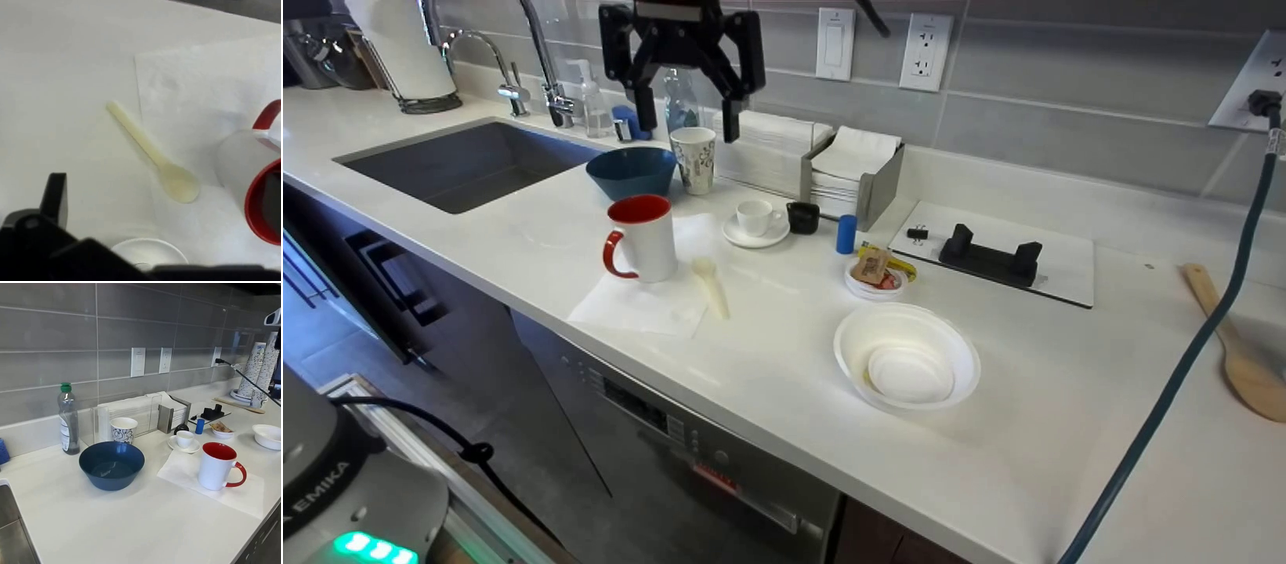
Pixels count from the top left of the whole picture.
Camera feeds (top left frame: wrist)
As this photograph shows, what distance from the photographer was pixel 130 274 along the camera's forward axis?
0.09 metres

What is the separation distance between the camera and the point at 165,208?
446mm

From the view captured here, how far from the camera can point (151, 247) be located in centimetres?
44.7

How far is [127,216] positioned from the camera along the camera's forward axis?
1.460ft

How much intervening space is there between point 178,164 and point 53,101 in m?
0.16

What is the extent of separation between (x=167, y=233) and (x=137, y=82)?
187 millimetres

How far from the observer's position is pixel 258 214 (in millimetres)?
343

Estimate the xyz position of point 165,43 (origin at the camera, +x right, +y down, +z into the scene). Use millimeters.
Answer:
(25, -100, 388)

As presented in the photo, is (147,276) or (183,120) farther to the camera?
(183,120)

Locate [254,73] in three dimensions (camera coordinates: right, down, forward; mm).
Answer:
(119, -70, 406)

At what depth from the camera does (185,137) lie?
0.42 metres

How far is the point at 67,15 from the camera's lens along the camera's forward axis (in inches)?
14.50

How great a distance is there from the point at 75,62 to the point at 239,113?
187 millimetres

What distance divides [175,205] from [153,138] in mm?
88

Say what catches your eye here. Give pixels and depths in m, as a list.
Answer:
- napkin [207,72]: 0.401 m
- spoon [154,153]: 0.424 m

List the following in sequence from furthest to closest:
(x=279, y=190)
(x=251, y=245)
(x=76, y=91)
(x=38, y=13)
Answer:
(x=251, y=245) → (x=76, y=91) → (x=38, y=13) → (x=279, y=190)

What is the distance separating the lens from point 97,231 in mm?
447

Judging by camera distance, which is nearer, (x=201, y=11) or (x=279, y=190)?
(x=279, y=190)
